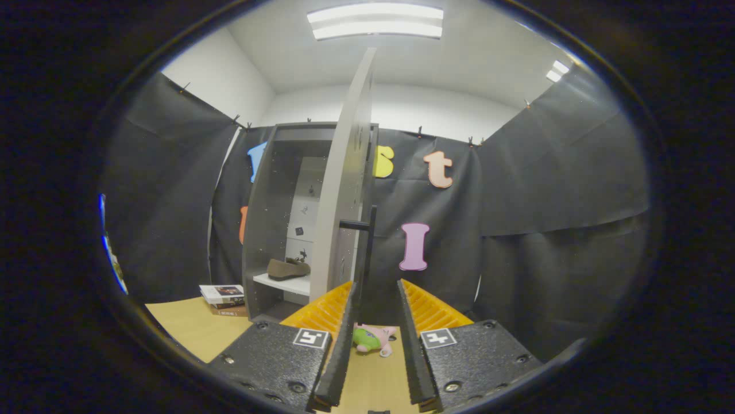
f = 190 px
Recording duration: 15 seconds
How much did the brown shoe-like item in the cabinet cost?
Can't tell from the photo

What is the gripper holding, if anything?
Nothing that can be seen

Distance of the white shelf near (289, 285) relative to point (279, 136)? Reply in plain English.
Looks like 60.1 cm.

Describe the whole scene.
A gripper with black and orange fingers reaches over a light wooden surface towards a tall grey cabinet with its door open. A brown shoe-like item sits on a shelf inside, a pink and green toy lies near the gripper, and a small stack of books or boxes is on the left. Black sheets with colourful letters on them hang behind the cabinet.

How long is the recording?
The recording is 15 seconds long.

